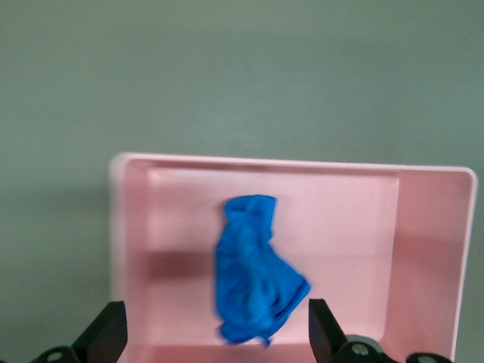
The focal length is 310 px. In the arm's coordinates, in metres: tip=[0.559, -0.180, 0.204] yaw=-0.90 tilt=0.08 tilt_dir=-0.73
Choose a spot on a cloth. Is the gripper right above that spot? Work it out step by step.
Cloth: pixel (260, 289)
Where the gripper would land: (213, 227)
Offset right in the image ≈ 0.045 m
Offset up in the image ≈ -0.051 m
Image right, in the arm's axes = (cos(yaw), sin(yaw)) = (cos(-0.90), sin(-0.90)) = (0.622, -0.783)
Image up, in the arm's axes = (-sin(yaw), cos(yaw)) = (0.783, 0.622)
Move = offset right × image right + offset up × image up = 0.045 × (0.622, -0.783) + (-0.051) × (0.783, 0.622) = (-0.012, -0.067) m
New position = tip + move = (0.559, -0.180) + (-0.012, -0.067) = (0.547, -0.247) m
Length of the move = √((-0.012)² + (-0.067)²) = 0.068 m
Lined up (within 0.02 m)? 0.068 ≥ 0.02, so no
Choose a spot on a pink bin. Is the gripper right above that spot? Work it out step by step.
Pink bin: pixel (376, 234)
Where the gripper would land: (213, 227)
Offset right in the image ≈ 0.197 m
Offset up in the image ≈ -0.014 m
Image right, in the arm's axes = (cos(yaw), sin(yaw)) = (cos(-0.90), sin(-0.90)) = (0.622, -0.783)
Image up, in the arm's axes = (-sin(yaw), cos(yaw)) = (0.783, 0.622)
Move = offset right × image right + offset up × image up = 0.197 × (0.622, -0.783) + (-0.014) × (0.783, 0.622) = (0.112, -0.163) m
New position = tip + move = (0.559, -0.180) + (0.112, -0.163) = (0.671, -0.343) m
Length of the move = √(0.112² + (-0.163)²) = 0.198 m
Lined up (within 0.02 m)? 0.198 ≥ 0.02, so no
